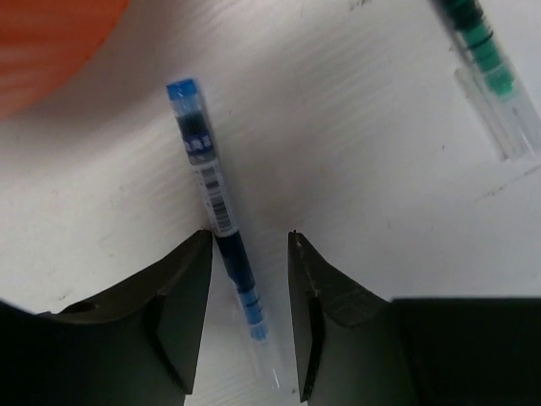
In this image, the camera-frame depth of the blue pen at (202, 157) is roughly 13.4 cm.
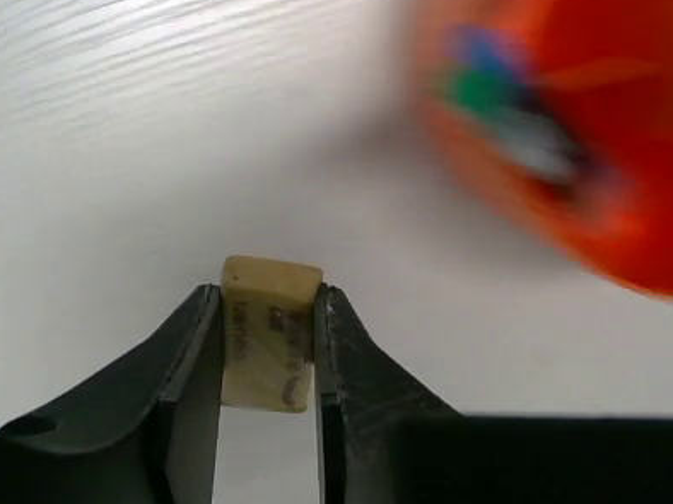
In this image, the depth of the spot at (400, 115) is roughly 26.3 cm.
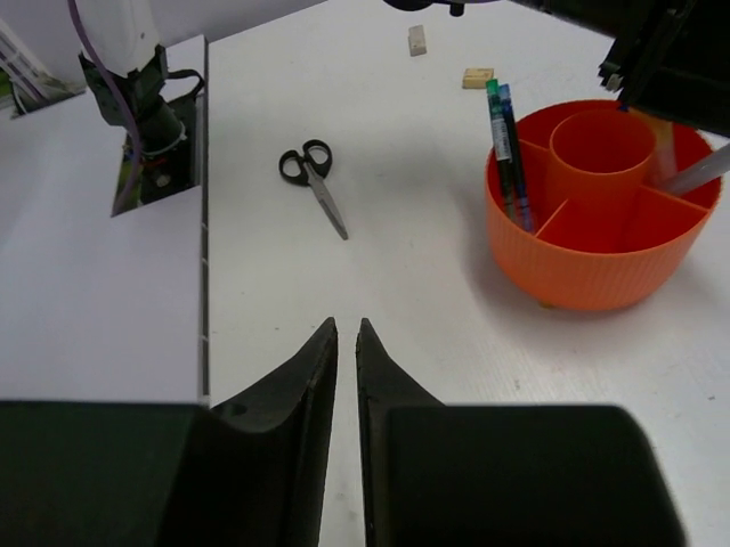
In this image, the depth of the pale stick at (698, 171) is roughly 27.6 cm.
